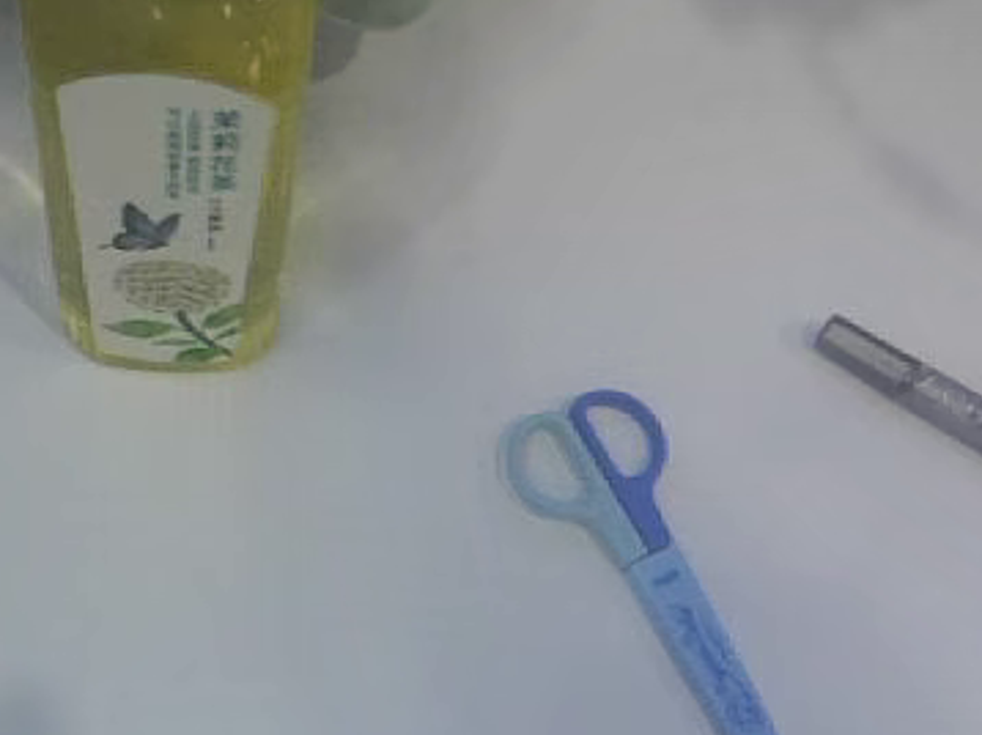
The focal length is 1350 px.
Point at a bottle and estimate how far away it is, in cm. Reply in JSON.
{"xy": [165, 56], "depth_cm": 26.8}
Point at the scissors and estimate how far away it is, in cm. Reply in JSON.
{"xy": [613, 503], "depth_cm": 40.2}
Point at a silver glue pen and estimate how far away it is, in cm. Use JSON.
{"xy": [977, 420], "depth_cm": 43.8}
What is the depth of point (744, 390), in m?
0.433
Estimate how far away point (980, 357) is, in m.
0.458
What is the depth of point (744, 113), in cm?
47.1
